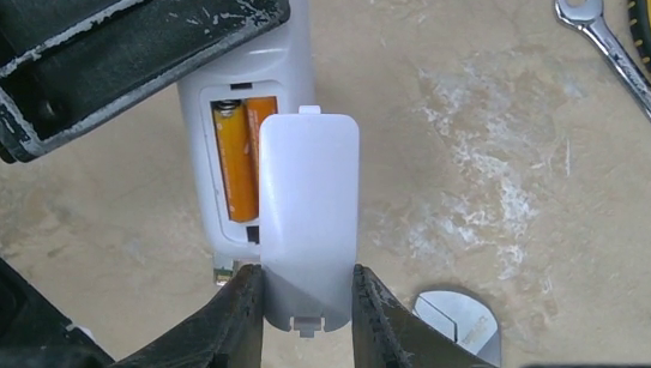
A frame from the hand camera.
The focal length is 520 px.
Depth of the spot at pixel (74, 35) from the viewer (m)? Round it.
0.14m.
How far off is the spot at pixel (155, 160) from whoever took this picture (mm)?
335mm.
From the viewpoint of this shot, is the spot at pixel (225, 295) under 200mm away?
Yes.
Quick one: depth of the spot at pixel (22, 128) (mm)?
138mm.
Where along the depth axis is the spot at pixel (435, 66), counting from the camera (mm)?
303mm.
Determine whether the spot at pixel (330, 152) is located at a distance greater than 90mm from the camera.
Yes.
